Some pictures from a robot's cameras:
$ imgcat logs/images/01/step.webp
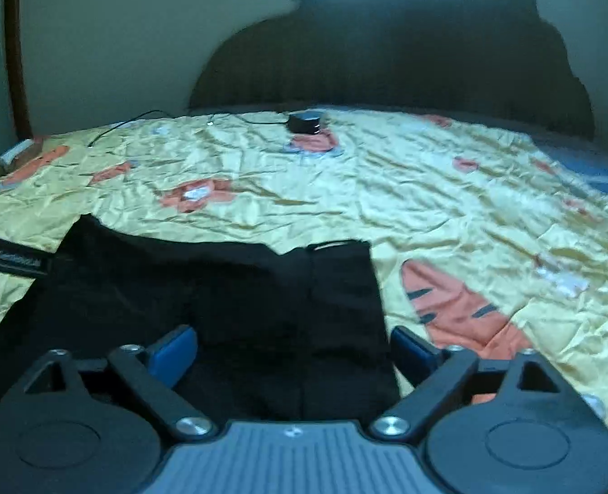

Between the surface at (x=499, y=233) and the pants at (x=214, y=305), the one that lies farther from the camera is the surface at (x=499, y=233).
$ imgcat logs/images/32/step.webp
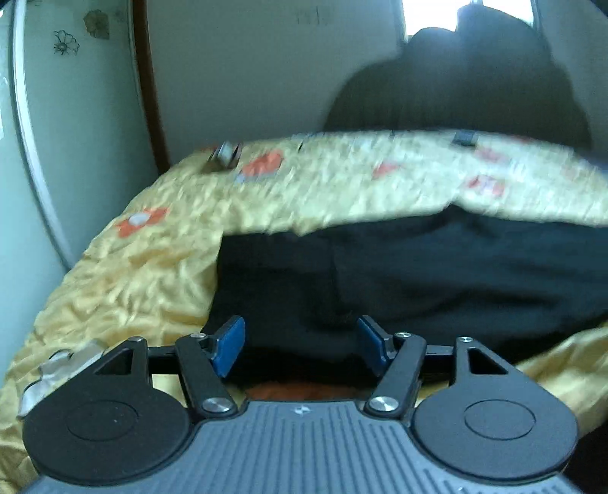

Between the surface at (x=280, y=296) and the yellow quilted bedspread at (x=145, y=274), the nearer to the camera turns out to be the surface at (x=280, y=296).
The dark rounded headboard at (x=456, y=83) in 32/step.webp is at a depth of 1045 millimeters.
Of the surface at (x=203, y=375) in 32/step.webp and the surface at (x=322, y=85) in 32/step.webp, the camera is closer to the surface at (x=203, y=375) in 32/step.webp.
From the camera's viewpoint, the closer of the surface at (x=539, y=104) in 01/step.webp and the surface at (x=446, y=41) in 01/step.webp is the surface at (x=446, y=41) in 01/step.webp.
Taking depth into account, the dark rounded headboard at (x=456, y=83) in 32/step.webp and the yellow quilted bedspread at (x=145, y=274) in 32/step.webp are 1458 millimeters apart.
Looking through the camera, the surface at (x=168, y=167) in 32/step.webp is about 1187 millimeters away.
